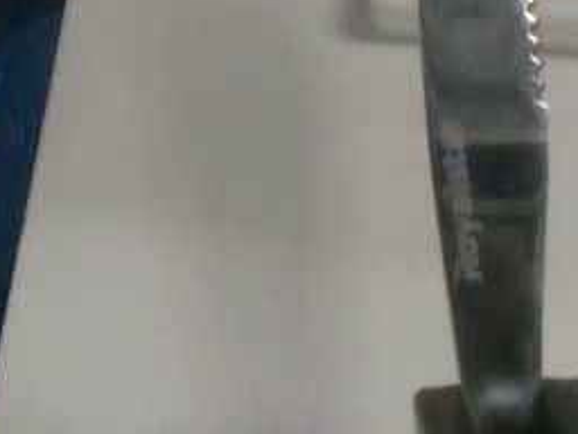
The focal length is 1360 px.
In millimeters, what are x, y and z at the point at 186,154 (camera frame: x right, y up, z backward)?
(-23, 14, -311)

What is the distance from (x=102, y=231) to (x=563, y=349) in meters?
0.106

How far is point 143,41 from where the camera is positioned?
0.314 m

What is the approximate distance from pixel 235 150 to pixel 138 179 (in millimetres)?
24

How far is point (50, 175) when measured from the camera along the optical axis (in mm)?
316

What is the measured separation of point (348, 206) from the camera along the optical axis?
11.93 inches

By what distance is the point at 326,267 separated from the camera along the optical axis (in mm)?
303

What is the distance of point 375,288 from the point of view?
11.84 inches

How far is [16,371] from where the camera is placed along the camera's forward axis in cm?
31.4

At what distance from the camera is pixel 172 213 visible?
310 millimetres

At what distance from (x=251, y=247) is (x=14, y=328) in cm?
5.9

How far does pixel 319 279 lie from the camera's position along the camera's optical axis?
0.995 ft

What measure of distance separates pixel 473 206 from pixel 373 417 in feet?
0.452

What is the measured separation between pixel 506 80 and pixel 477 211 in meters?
0.017

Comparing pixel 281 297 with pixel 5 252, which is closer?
pixel 281 297

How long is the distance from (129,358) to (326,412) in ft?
0.153

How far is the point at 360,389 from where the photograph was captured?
30.0 cm

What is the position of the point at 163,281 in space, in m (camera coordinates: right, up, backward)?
(-0.029, -0.015, -0.310)

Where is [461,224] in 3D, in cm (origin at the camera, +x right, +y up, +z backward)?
(2.1, -0.1, -17.0)
